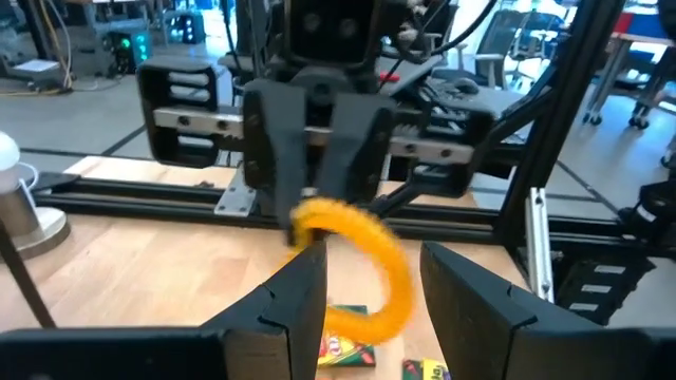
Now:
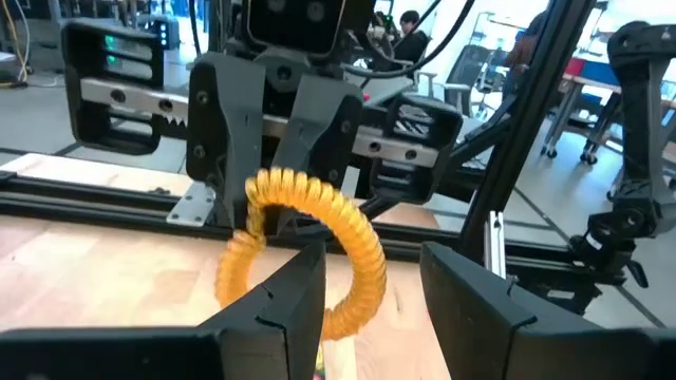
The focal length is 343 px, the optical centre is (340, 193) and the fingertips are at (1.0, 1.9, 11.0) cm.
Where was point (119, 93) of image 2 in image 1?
[185, 118]
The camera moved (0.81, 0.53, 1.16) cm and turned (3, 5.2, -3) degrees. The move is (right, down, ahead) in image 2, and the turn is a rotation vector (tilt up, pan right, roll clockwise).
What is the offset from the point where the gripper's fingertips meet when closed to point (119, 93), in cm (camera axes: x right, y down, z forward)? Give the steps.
In image 1: (185, 118)
Lens distortion: small
Corrected for the turn = (185, 118) rotated by (-3, -5.2, 3) degrees = (152, 125)
Disparity in x = 152 - 119 = 33 px
Pixels from centre = 152 - 340 = -188 px
Depth = (focal length * move right - pixels from centre * move ahead) / disparity = (343 * 0.81 - (-188) * 1.16) / 33 = (277.83 - (-218.08)) / 33 = 495.91 / 33 = 15.0 cm
Right of the camera = (x - centre x) * depth / focal length = (119 - 340) * 15.0 / 343 = -9.7 cm
Down from the camera = (y - centre y) * depth / focal length = (93 - 193) * 15.0 / 343 = -4.4 cm
From the fingertips = (right, down, depth) - fingertips = (-9.7, -4.4, 15.0) - (1.0, 1.9, 11.0) = (-10.7, -6.3, 4.0) cm
Between the fingers? no
